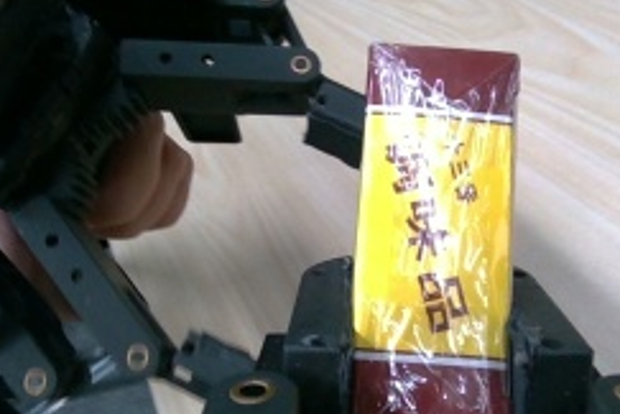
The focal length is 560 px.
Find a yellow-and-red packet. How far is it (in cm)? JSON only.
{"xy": [437, 164], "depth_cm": 9.1}
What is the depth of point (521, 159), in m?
0.238
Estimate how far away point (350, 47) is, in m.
0.348
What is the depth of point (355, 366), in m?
0.085
